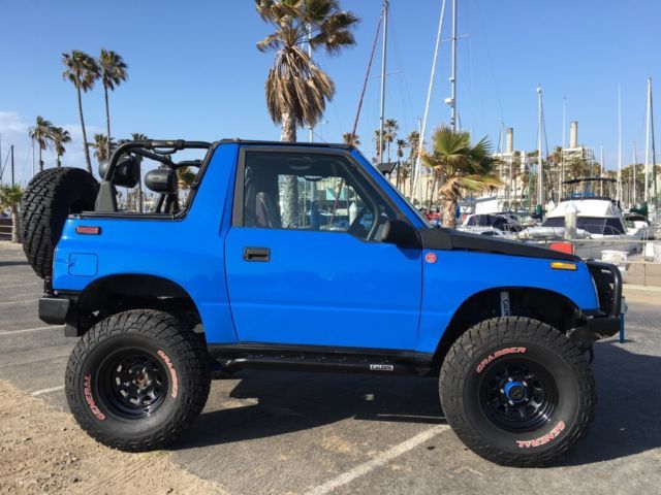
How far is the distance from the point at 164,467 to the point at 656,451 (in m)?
3.39

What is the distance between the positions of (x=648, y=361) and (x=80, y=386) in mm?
5980

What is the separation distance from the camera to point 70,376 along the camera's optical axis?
349 cm

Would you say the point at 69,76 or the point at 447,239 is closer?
the point at 447,239

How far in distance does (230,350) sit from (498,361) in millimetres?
1808

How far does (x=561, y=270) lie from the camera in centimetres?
342

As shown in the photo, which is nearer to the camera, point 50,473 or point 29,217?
point 50,473

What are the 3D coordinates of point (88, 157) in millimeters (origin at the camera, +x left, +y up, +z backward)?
(19880, 7418, -41750)

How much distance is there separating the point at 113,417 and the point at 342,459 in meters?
1.61

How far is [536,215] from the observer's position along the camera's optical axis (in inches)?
1350

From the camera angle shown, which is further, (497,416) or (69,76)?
(69,76)

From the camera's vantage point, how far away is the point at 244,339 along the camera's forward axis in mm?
3500

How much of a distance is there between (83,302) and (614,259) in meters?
12.4

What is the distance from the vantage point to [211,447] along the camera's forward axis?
356cm

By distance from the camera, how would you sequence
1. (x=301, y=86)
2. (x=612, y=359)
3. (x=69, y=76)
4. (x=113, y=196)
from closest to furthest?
(x=113, y=196), (x=612, y=359), (x=301, y=86), (x=69, y=76)

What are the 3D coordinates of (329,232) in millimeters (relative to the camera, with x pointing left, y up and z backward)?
(3, 101, -3439)

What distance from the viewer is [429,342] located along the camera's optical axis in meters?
3.42

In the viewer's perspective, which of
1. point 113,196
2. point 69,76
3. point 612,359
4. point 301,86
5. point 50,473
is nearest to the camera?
point 50,473

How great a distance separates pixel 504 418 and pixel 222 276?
212 centimetres

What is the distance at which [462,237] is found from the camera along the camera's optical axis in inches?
134

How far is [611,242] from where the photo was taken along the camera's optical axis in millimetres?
11617

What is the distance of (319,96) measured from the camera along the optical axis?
13555 mm

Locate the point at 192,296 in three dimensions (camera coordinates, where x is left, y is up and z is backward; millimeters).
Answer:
(933, -332, -3443)
